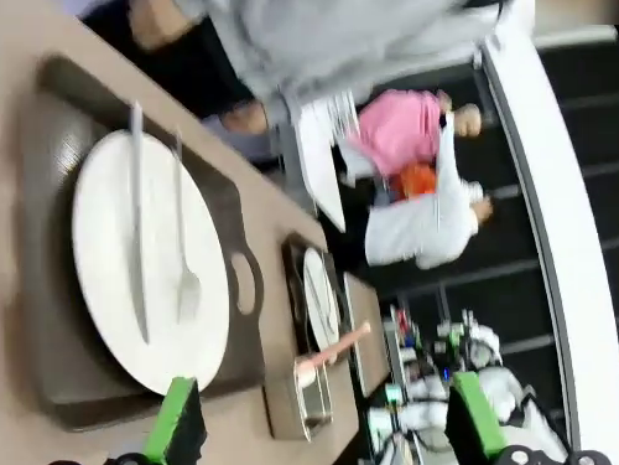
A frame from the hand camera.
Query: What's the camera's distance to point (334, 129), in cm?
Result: Approximately 216.9 cm
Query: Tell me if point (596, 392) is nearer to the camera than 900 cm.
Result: Yes
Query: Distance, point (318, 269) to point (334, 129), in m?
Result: Approximately 1.255 m
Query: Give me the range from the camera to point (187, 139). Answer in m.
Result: Approximately 0.583 m
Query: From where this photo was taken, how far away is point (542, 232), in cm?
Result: Approximately 405.9 cm
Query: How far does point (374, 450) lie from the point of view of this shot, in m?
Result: Approximately 2.034 m
